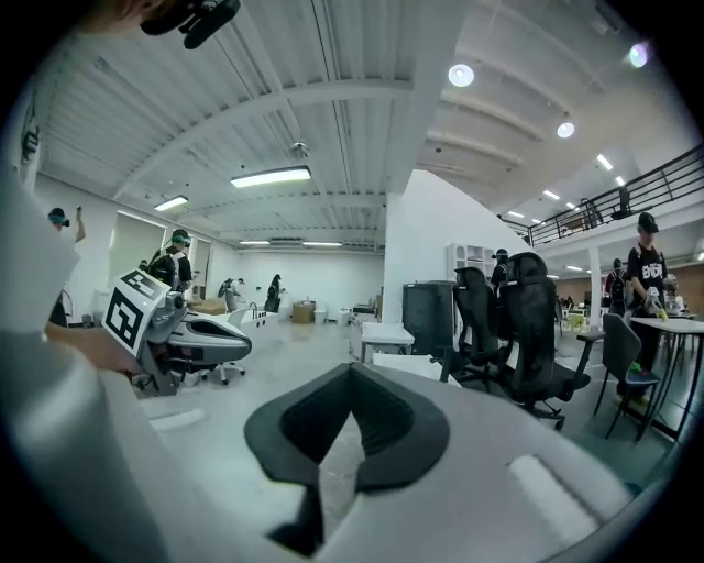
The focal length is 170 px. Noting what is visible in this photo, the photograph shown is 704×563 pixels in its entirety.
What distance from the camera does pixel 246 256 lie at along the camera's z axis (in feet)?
18.489

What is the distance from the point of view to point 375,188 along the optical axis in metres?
2.543

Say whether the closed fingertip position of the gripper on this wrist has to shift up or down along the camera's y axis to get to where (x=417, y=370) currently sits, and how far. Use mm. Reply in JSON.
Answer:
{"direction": "down", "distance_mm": 450}

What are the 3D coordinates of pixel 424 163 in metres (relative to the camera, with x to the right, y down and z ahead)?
(2.891, -4.735, 5.474)

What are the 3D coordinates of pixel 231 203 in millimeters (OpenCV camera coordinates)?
(-2617, -1705, 2964)

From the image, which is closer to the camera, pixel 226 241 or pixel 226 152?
pixel 226 152

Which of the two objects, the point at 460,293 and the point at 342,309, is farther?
the point at 342,309

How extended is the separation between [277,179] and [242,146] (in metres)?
0.650

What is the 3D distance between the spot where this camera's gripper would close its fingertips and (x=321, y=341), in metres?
3.861

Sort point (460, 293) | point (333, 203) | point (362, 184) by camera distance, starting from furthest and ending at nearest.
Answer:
point (333, 203) > point (362, 184) > point (460, 293)

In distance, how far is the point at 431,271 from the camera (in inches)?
117.98

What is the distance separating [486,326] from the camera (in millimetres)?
1077

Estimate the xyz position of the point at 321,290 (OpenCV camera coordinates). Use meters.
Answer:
(-1.002, 0.302, 5.527)

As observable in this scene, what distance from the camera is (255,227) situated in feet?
14.327

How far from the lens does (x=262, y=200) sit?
289.6 centimetres

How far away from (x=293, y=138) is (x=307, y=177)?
0.506m

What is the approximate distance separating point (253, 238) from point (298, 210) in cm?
235.5

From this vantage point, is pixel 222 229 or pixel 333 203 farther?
pixel 222 229

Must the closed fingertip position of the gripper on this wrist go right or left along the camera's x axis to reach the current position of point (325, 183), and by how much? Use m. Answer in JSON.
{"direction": "left", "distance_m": 0.422}

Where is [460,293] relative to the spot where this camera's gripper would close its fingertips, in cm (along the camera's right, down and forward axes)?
(99.4, 4.8, 123.9)

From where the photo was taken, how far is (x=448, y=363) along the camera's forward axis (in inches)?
26.50

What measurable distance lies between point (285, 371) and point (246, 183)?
268.0 cm

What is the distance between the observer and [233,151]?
1.547 meters

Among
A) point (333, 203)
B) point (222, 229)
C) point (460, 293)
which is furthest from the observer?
point (222, 229)

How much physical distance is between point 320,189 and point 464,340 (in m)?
2.864

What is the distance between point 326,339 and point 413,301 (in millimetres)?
2609

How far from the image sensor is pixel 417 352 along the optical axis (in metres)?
1.694
